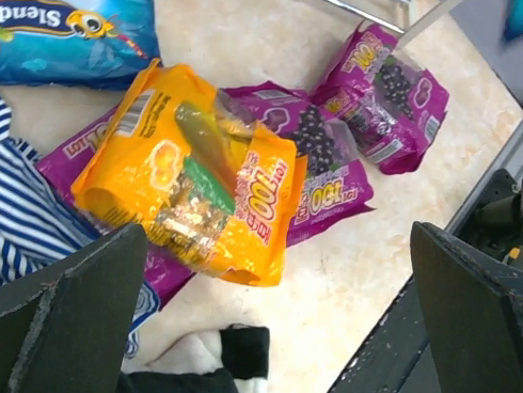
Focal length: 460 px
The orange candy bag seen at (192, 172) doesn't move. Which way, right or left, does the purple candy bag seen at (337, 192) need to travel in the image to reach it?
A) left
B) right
A) left
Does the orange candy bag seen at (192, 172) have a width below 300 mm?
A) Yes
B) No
A) Yes
